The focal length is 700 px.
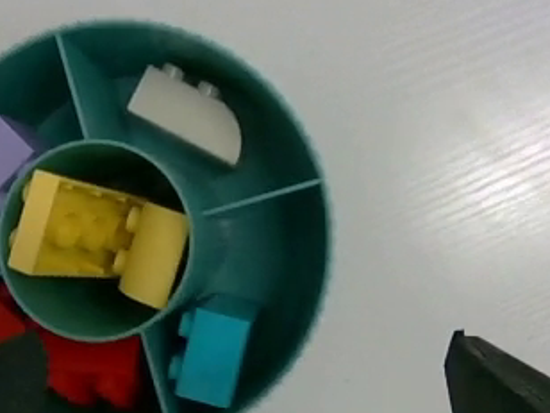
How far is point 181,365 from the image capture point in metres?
0.243

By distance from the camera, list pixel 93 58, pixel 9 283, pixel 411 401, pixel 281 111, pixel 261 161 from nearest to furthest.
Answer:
1. pixel 9 283
2. pixel 281 111
3. pixel 93 58
4. pixel 261 161
5. pixel 411 401

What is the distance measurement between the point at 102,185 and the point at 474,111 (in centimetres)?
17.6

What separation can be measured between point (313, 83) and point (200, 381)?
0.510 feet

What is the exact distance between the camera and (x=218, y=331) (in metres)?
0.241

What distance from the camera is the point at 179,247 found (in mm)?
222

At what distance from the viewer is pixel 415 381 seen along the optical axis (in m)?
0.323

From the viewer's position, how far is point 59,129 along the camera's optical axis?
312 mm

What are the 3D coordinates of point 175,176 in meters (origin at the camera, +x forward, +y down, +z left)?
(0.219, -0.009, 0.031)

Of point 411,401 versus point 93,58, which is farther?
point 411,401

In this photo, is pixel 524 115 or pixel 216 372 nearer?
pixel 216 372

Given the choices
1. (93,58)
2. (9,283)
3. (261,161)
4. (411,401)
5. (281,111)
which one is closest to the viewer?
(9,283)

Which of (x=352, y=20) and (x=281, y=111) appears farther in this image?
(x=352, y=20)

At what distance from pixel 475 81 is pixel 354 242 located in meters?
0.093

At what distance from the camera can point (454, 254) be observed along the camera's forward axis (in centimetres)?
32.5

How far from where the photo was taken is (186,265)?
9.06 inches

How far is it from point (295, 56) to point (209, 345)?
15.3 centimetres

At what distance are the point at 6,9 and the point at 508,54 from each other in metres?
0.237

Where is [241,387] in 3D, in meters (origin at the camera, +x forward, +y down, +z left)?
(0.252, 0.066, 0.012)

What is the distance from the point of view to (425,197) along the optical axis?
1.072 ft

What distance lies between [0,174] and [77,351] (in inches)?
2.73

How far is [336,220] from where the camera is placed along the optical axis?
1.076 ft

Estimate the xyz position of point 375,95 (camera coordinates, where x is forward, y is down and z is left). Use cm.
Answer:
(33.0, -5.1, -4.7)
